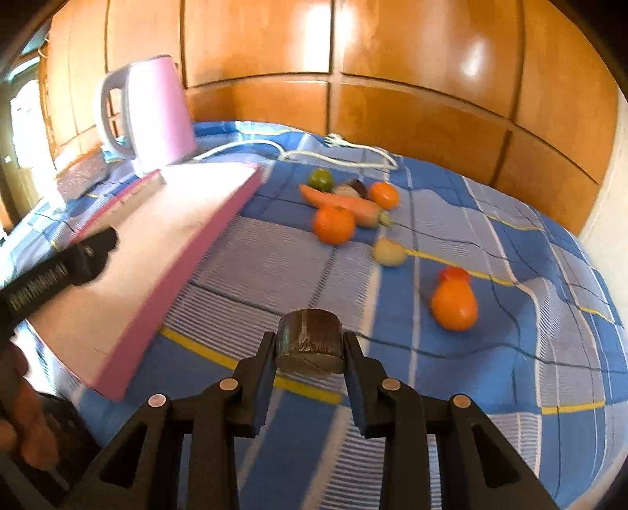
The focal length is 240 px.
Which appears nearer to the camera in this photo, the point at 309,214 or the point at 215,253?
the point at 215,253

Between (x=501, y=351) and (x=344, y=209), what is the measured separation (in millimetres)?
182

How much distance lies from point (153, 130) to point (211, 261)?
327 mm

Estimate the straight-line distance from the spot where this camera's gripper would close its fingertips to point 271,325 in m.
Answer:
0.042

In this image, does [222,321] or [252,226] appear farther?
[252,226]

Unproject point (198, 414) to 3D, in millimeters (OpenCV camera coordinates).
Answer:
(-35, 44, 61)

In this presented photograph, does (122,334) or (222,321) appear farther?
(222,321)

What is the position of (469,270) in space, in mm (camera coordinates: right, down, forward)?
(168, -3, 213)

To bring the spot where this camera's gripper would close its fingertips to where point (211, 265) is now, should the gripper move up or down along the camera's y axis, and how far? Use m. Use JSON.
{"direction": "up", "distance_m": 0.044}

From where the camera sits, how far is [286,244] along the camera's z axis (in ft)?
0.744

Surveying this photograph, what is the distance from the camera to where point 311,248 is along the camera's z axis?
224 mm

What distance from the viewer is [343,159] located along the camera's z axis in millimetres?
376

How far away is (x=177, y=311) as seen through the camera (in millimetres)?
163

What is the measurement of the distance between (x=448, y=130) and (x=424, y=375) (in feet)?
1.574

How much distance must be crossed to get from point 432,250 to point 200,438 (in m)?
0.251

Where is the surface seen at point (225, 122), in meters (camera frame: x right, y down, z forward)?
(-0.195, -0.355, 0.464)

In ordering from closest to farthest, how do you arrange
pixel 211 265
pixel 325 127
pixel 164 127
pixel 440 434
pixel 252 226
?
1. pixel 440 434
2. pixel 211 265
3. pixel 252 226
4. pixel 164 127
5. pixel 325 127

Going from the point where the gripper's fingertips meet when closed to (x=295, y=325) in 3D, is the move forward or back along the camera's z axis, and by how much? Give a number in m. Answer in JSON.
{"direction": "back", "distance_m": 0.023}

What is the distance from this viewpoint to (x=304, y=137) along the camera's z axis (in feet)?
1.415

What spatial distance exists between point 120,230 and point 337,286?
27.5 centimetres

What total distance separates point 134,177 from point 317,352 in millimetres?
518

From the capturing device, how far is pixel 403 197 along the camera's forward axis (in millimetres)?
310

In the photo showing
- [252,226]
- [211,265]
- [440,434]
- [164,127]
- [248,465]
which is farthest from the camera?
[164,127]

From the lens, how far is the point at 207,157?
403 mm

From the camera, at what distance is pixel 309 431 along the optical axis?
112 millimetres

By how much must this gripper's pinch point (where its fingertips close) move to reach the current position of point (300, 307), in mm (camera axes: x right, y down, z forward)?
(-7, -12, 44)

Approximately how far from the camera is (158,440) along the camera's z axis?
47 millimetres
